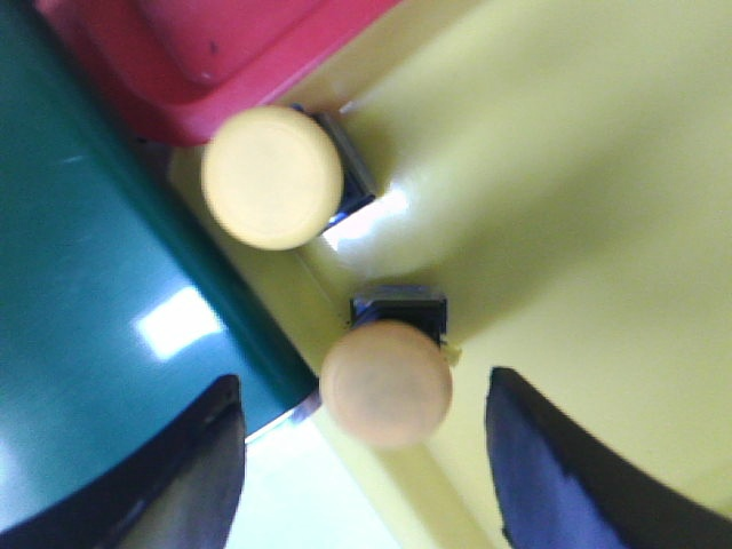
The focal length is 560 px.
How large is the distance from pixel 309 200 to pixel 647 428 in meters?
0.172

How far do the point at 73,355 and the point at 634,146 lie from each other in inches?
8.18

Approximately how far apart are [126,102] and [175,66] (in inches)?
1.40

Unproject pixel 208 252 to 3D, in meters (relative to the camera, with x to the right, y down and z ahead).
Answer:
(-0.048, -0.003, 0.176)

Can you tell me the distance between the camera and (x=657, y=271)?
0.218 meters

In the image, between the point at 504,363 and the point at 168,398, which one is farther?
the point at 504,363

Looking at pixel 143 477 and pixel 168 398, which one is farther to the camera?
pixel 168 398

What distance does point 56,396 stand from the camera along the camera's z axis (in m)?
0.181

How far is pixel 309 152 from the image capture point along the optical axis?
15.0 centimetres

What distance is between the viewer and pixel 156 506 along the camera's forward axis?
0.070 metres

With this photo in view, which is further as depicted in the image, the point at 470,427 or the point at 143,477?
the point at 470,427

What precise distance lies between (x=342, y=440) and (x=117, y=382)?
8.6 cm

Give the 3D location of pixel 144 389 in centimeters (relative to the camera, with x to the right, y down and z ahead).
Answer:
(-6.8, 4.0, 17.8)

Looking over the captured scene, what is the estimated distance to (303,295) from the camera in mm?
227

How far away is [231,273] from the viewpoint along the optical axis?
0.588 ft

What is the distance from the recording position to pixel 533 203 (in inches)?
8.68

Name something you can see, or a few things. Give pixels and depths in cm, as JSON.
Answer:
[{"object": "yellow tray", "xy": [572, 206], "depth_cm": 21.9}, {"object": "red tray", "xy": [196, 47], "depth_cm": 22.5}]

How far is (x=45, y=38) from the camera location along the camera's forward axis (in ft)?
0.558
